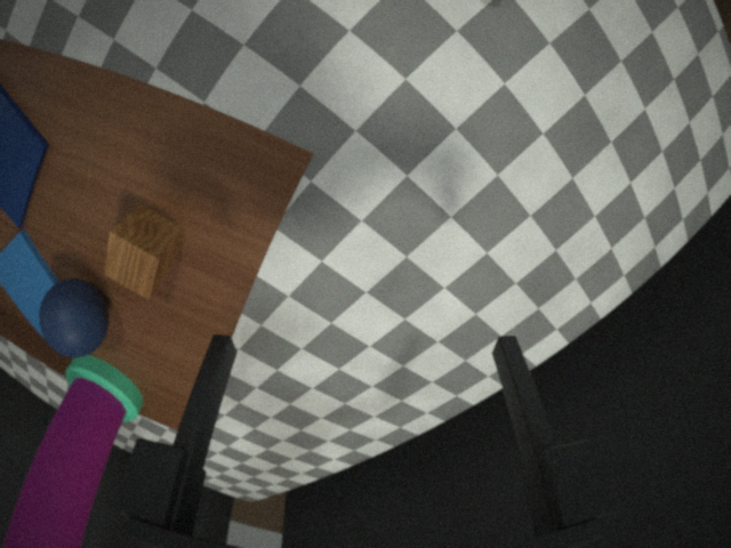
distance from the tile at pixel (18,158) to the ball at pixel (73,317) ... 5 inches
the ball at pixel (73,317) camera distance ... 6 inches
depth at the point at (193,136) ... 6 inches
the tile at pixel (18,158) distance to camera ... 5 inches
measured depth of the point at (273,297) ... 8 inches
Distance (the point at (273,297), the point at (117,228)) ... 4 inches
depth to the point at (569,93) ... 5 inches
